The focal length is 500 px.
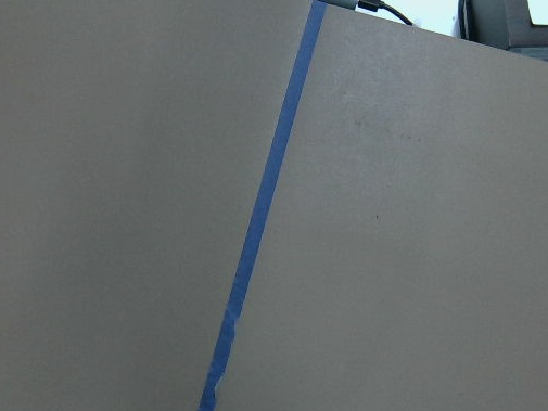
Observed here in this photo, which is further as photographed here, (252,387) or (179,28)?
(179,28)

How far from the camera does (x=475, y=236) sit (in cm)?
33.3

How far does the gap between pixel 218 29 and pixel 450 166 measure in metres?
0.185

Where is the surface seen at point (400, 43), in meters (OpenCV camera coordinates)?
(0.089, -0.113, 0.352)

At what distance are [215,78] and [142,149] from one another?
0.068 m

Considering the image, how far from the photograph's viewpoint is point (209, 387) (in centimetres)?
31.4

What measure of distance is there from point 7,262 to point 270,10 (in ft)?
0.793

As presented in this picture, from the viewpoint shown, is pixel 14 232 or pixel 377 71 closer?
pixel 14 232

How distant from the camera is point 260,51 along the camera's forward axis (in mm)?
348

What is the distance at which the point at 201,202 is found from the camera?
1.088ft

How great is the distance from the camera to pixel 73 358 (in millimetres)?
314

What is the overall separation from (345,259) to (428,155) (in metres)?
0.092

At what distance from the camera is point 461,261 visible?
0.330 metres

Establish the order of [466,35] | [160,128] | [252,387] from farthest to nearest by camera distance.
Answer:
[466,35] → [160,128] → [252,387]

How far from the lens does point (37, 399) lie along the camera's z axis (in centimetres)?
31.0

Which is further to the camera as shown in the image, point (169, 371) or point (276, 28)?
point (276, 28)

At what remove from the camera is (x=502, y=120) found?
346mm

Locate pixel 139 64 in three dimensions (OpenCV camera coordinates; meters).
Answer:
(-0.091, -0.095, 0.345)

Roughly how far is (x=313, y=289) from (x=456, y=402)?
0.118 m

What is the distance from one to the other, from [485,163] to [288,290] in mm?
161

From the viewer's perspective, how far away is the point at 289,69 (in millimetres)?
347

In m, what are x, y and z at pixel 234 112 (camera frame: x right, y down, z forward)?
(-0.026, -0.063, 0.341)

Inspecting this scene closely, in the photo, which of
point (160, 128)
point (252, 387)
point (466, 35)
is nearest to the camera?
point (252, 387)
